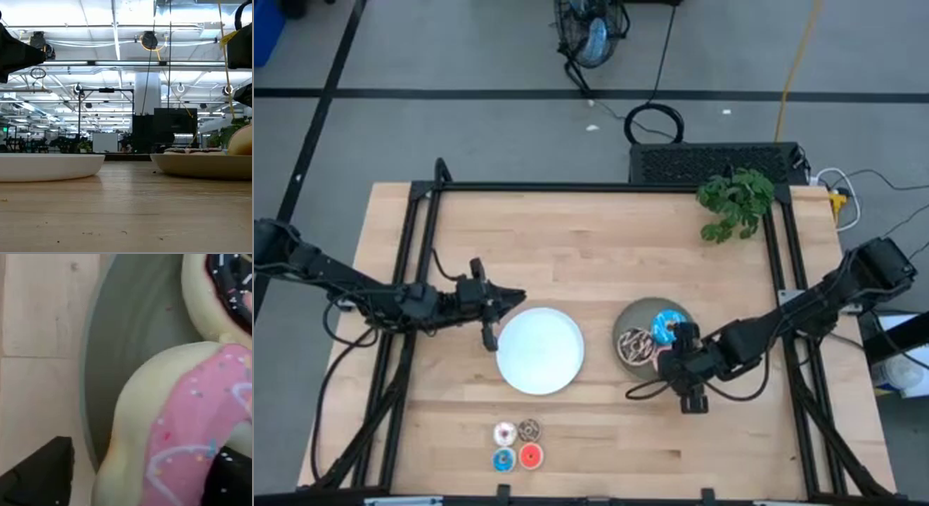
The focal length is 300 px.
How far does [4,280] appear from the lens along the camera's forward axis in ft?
0.457

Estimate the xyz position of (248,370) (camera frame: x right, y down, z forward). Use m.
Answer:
(0.032, -0.002, 0.083)

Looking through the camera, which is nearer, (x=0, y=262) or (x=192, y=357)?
(x=192, y=357)

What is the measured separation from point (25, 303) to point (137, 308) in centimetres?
5.3

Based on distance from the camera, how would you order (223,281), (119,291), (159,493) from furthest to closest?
1. (119,291)
2. (223,281)
3. (159,493)

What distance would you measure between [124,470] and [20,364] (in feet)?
0.271

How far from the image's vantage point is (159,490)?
0.074 metres

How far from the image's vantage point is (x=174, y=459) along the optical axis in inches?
2.92

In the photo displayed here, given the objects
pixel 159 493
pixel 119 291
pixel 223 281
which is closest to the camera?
pixel 159 493

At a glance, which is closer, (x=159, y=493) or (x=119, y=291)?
(x=159, y=493)

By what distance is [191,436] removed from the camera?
0.075 metres

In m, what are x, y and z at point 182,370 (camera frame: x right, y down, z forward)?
(0.014, -0.002, 0.079)

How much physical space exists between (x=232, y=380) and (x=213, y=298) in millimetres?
41

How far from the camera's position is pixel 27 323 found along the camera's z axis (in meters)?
0.138

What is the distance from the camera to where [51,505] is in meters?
0.071

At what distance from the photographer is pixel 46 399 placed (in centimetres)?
13.6

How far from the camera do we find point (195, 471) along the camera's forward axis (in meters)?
0.076

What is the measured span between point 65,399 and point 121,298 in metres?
0.051

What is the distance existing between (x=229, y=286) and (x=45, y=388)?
0.086 m

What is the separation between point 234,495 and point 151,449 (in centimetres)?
2.3

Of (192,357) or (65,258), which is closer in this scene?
(192,357)

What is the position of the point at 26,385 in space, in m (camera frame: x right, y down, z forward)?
(-0.046, 0.003, 0.136)

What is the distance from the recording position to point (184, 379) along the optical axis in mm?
77
